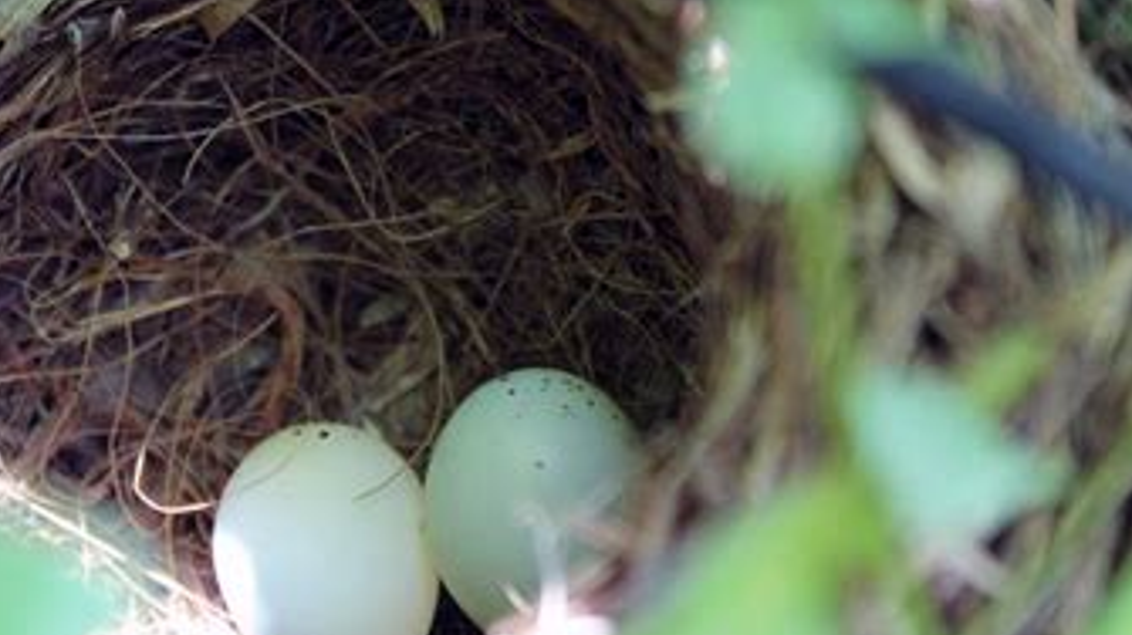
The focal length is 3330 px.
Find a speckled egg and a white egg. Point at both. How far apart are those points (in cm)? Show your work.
Speckled egg: pixel (522, 484), depth ≈ 24.0 cm
White egg: pixel (326, 559), depth ≈ 24.6 cm
Gap in the image plane ≈ 1.5 cm
Depth gap = 24.6 − 24.0 = 0.6 cm
Distance = √(gap in the image plane² + depth gap²) = √(1.5² + 0.6²) = 1.6 cm
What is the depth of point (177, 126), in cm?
26.8
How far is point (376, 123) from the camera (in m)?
0.27
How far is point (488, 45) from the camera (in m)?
0.26
